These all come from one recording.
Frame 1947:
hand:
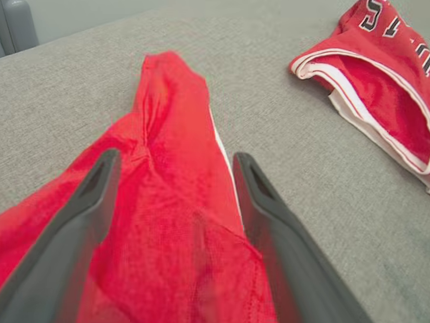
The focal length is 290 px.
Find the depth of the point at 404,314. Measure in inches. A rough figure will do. 8in
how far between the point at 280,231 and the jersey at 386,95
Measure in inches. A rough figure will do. 11in
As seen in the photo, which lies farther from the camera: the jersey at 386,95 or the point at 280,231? The jersey at 386,95
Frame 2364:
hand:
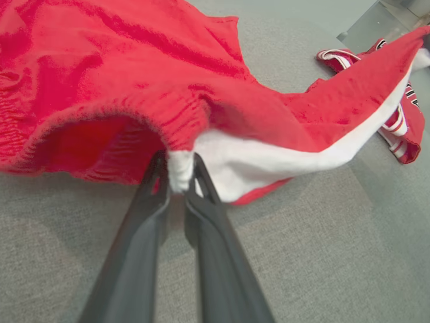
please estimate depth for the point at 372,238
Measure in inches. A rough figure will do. 11in
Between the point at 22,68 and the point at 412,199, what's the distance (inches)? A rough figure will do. 16in
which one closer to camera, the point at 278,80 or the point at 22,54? The point at 22,54
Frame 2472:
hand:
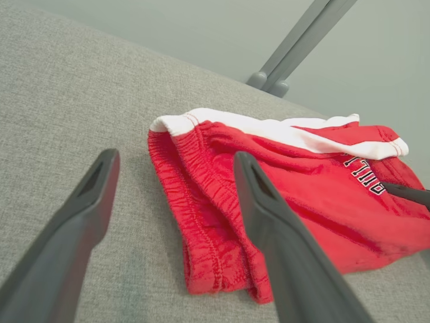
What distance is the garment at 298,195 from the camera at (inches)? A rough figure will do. 9in
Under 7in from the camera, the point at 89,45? Nope
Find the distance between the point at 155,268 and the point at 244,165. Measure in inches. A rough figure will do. 4in
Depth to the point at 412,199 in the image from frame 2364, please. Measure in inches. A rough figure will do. 14in
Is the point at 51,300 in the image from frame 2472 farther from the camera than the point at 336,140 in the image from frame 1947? Nope
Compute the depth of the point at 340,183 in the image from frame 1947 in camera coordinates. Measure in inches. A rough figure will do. 9in
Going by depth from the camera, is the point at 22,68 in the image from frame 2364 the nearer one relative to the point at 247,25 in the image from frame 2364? Yep
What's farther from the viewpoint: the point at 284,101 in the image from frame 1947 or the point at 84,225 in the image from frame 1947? The point at 284,101 in the image from frame 1947
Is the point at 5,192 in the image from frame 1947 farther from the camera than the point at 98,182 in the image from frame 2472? Yep
